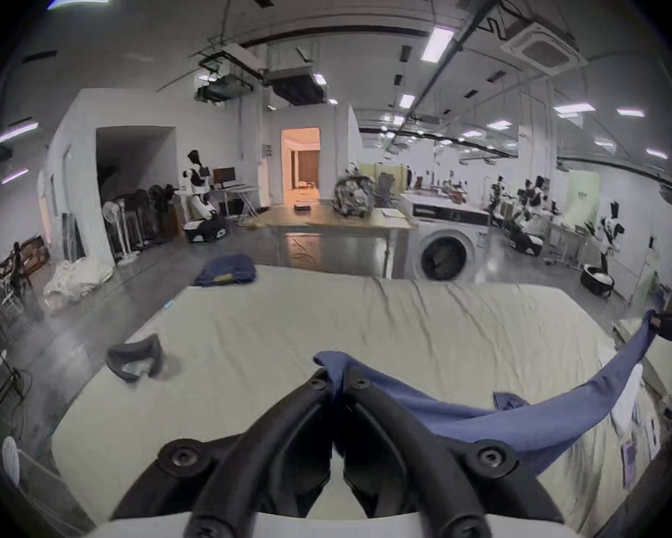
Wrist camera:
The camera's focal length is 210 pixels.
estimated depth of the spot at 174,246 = 309.8 centimeters
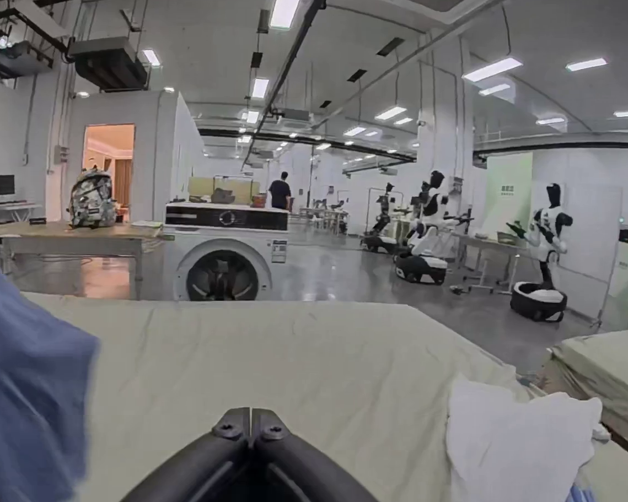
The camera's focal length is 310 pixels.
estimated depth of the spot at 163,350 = 56.0 centimeters
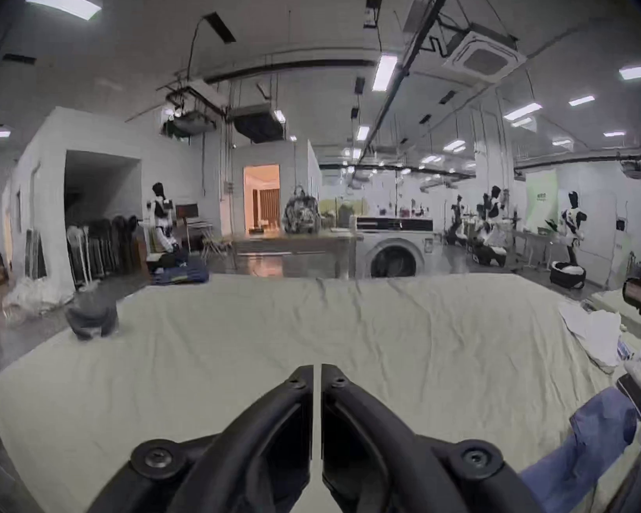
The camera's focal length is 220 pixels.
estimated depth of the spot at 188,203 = 521.0 centimeters
